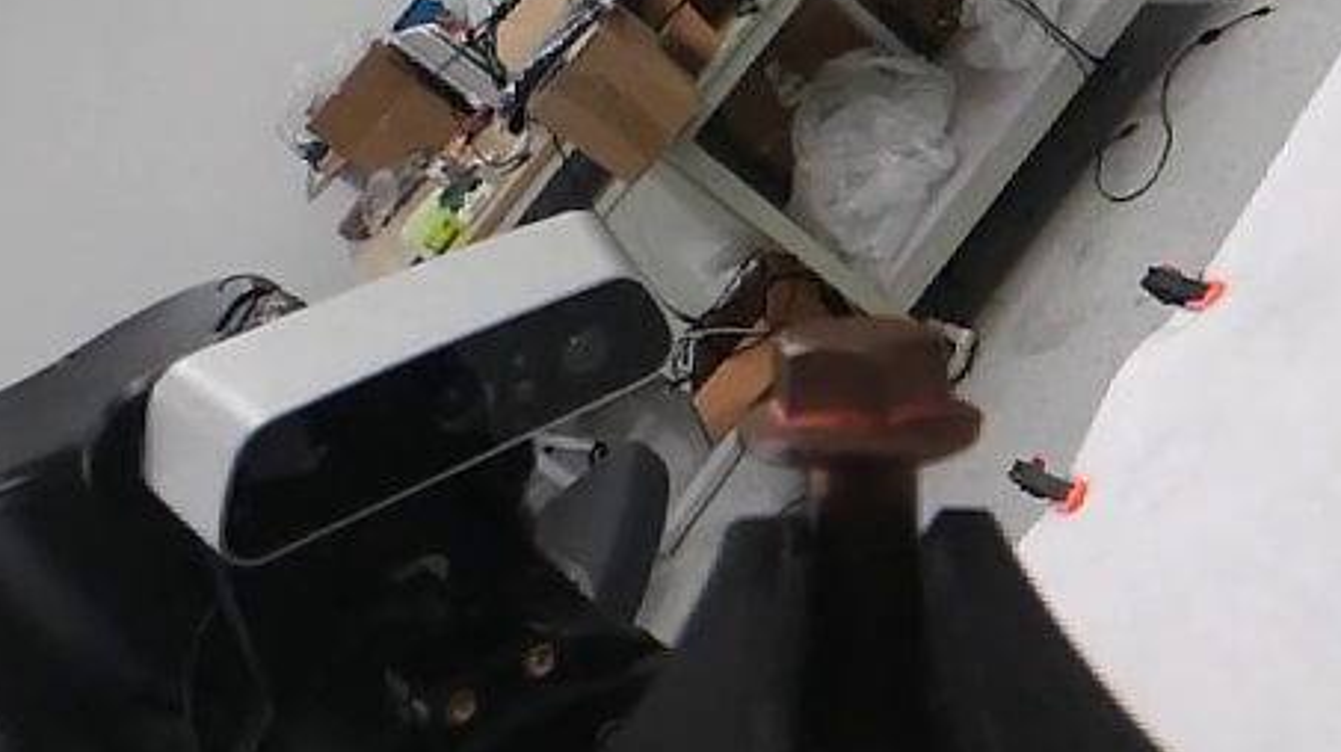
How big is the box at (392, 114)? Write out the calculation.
True size ~ 24.4 cm
Opposite edges: (351, 162), (423, 80)
Apparent size = sqrt((423 - 351)**2 + (162 - 80)**2) = 109 px
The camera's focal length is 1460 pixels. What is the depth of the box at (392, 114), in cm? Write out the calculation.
Depth = focal length * true size / apparent size = 1460 * 24.4 / 109 = 326.8 cm
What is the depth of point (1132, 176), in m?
2.467
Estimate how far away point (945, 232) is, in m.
2.486
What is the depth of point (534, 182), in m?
2.379
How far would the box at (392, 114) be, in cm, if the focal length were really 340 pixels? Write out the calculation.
Depth = focal length * true size / apparent size = 340 * 24.4 / 109 = 76.1 cm
